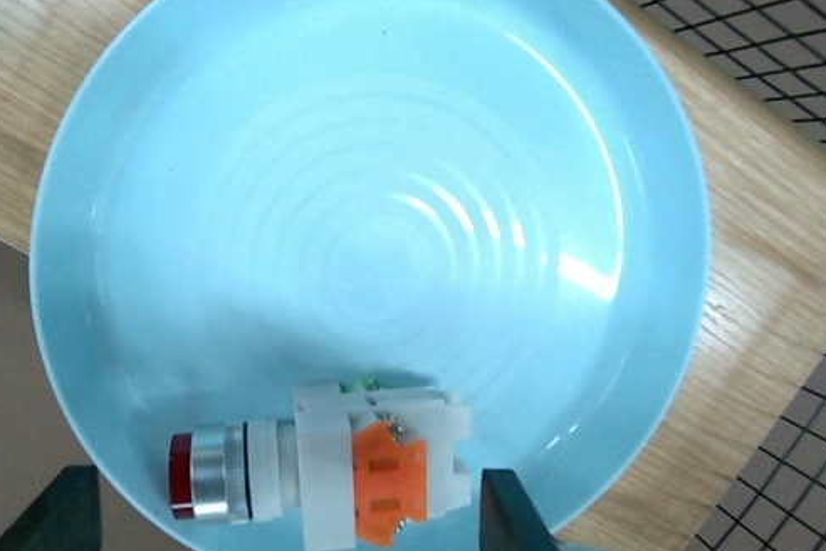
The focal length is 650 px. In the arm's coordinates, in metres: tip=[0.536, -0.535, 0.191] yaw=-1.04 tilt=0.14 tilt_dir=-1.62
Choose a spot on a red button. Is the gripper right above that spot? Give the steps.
Red button: at (326, 467)
Going straight down, the gripper lands at: (288, 489)
Gap right in the image ~ 0.010 m
Gap up in the image ~ 0.007 m
Image right, in the arm's axes = (cos(yaw), sin(yaw)) = (cos(-1.04), sin(-1.04)) = (0.506, -0.862)
Image up, in the arm's axes = (-sin(yaw), cos(yaw)) = (0.862, 0.506)
Move = gap right * image right + gap up * image up = 0.010 * (0.506, -0.862) + 0.007 * (0.862, 0.506) = (0.011, -0.005) m
Goal = tip + move = (0.536, -0.535) + (0.011, -0.005) = (0.547, -0.540) m
Length of the move = sqrt(0.011**2 + (-0.005)**2) = 0.012 m
Lined up (within 0.02 m)? 0.012 < 0.02, so yes
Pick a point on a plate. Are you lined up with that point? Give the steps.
Plate: at (460, 152)
Going straight down, the gripper lands at: (288, 489)
Gap right in the image ~ 0.054 m
Gap up in the image ~ 0.086 m
Image right, in the arm's axes = (cos(yaw), sin(yaw)) = (cos(-1.04), sin(-1.04)) = (0.506, -0.862)
Image up, in the arm's axes = (-sin(yaw), cos(yaw)) = (0.862, 0.506)
Move = gap right * image right + gap up * image up = 0.054 * (0.506, -0.862) + 0.086 * (0.862, 0.506) = (0.101, -0.003) m
Goal = tip + move = (0.536, -0.535) + (0.101, -0.003) = (0.637, -0.538) m
Length of the move = sqrt(0.101**2 + (-0.003)**2) = 0.101 m
Lined up (within 0.02 m)? 0.101 >= 0.02, so no
